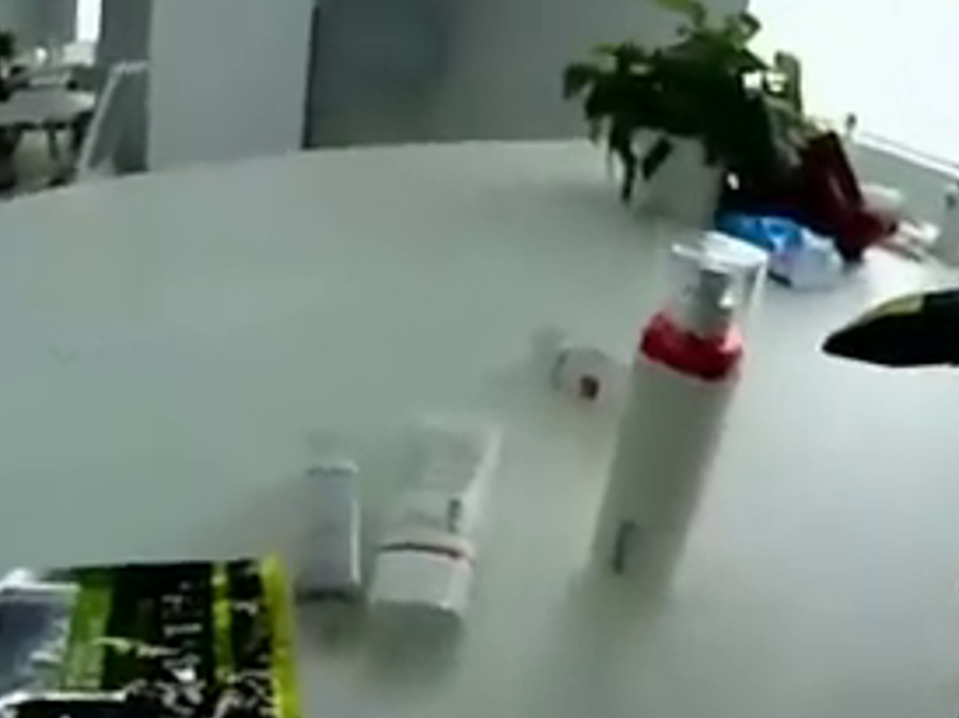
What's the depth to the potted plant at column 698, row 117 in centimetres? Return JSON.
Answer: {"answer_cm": 93}
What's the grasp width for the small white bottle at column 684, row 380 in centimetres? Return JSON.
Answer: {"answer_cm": 4}
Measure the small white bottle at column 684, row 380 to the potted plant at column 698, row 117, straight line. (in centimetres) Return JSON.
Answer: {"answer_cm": 81}
